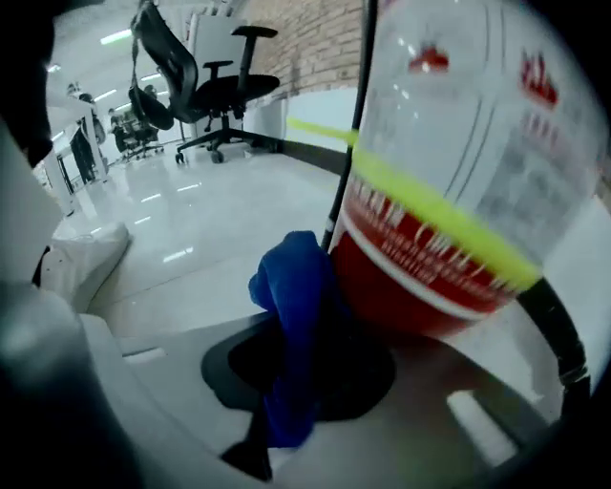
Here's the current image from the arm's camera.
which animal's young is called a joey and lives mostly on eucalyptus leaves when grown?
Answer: the koala
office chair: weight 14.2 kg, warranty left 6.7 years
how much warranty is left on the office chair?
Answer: 6.7 years
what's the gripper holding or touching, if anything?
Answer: it looks like it's touching a bunched-up piece of blue fabric.
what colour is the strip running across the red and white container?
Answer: bright yellow-green
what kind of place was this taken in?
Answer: an office-like room with a shiny pale floor
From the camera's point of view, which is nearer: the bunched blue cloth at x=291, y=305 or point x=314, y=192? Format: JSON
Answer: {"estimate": "bunched blue cloth at x=291, y=305"}
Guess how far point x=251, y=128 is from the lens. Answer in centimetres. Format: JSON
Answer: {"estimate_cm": 101.1}
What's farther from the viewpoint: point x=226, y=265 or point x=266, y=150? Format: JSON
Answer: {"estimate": "point x=266, y=150"}
